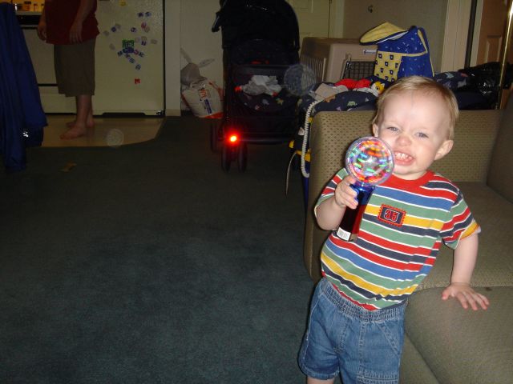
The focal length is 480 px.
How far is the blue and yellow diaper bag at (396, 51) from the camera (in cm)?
197.2
